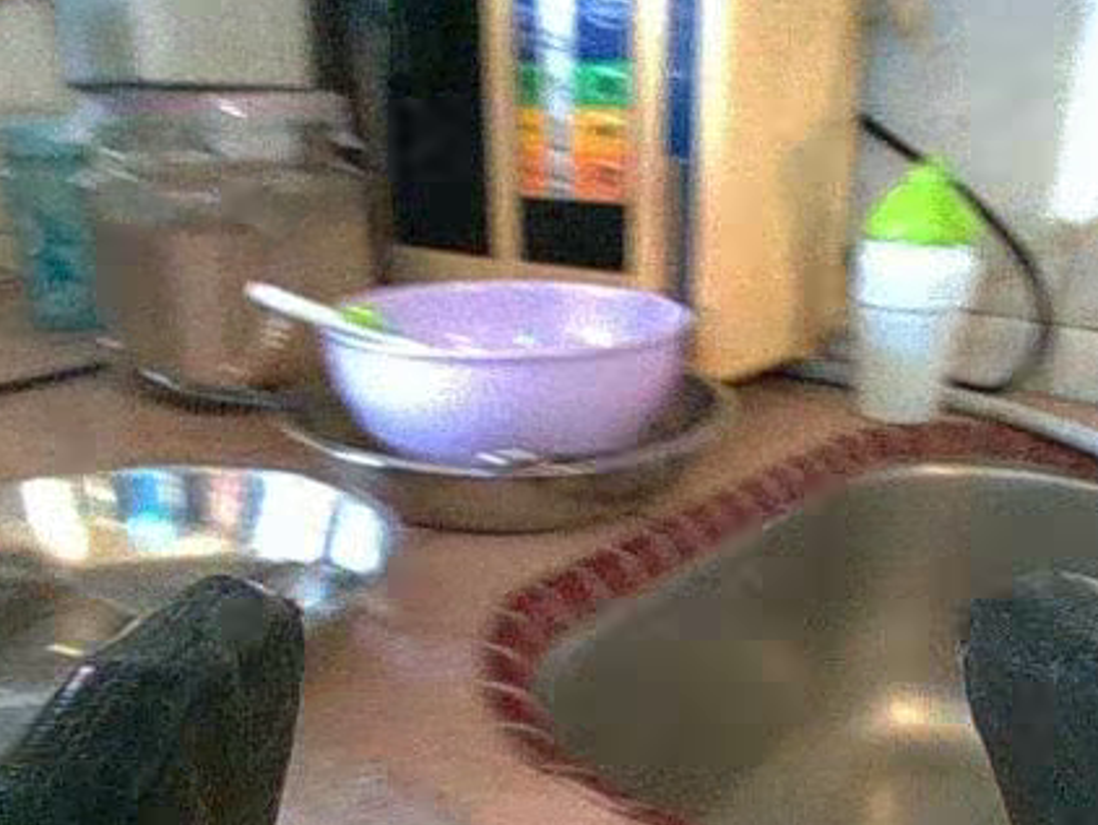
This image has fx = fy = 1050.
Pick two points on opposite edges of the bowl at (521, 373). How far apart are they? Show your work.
Physical size ≈ 12.7 cm
Opposite edges: (329, 373), (680, 373)
Apparent size = 680 − 329 = 351 px
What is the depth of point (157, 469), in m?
0.343
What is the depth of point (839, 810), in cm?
44.9
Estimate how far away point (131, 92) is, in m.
0.452
